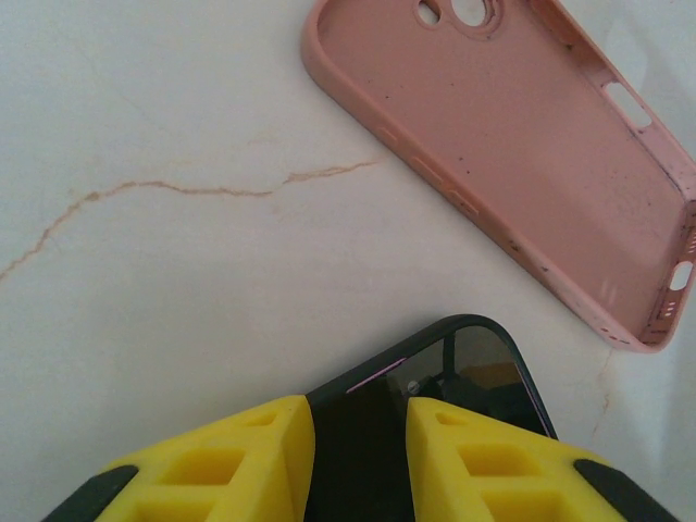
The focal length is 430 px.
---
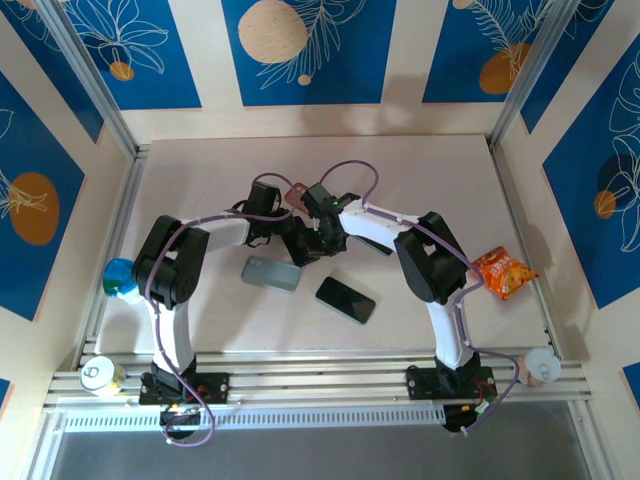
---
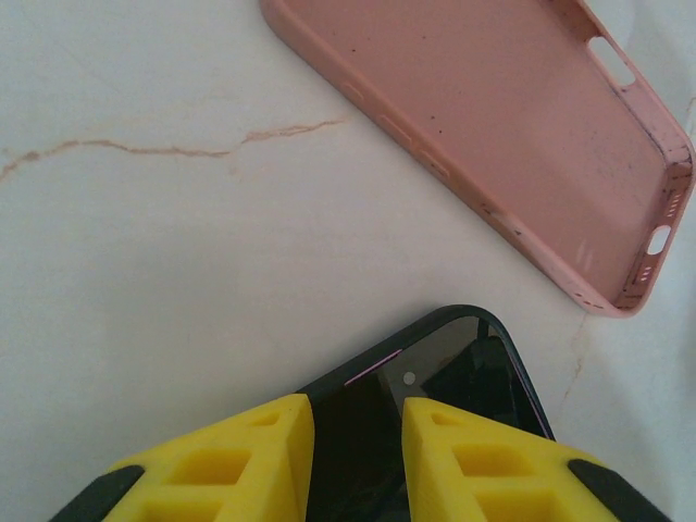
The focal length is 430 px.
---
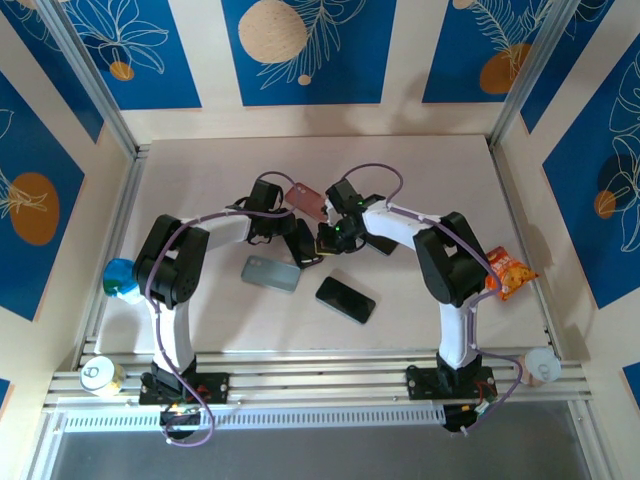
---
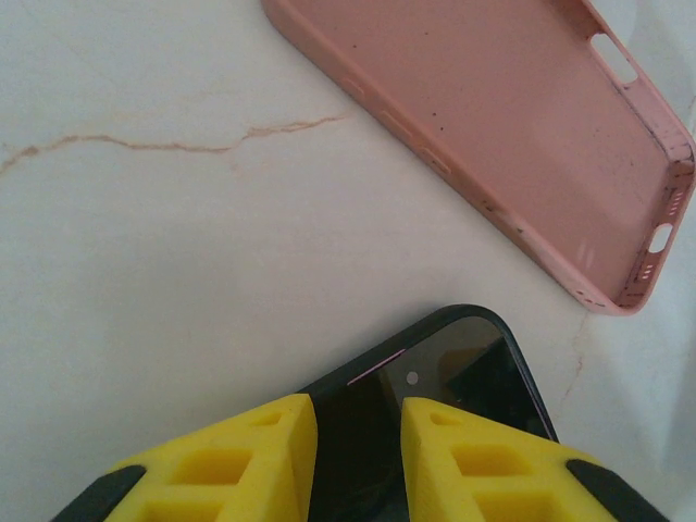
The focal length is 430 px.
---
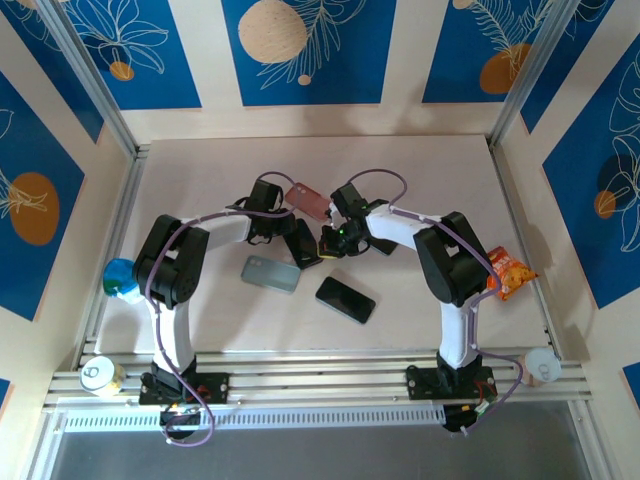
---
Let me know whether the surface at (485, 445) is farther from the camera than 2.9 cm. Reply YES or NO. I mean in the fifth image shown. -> YES
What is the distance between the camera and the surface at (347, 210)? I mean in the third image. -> 11 cm
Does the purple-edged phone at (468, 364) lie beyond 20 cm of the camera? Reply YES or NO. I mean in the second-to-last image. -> NO
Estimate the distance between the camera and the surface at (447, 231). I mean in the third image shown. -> 12 cm
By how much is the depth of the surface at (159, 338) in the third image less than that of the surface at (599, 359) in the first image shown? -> 5 cm
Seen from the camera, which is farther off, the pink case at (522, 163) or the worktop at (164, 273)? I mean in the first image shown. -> the pink case
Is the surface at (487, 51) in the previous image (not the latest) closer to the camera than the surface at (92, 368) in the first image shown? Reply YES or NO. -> NO
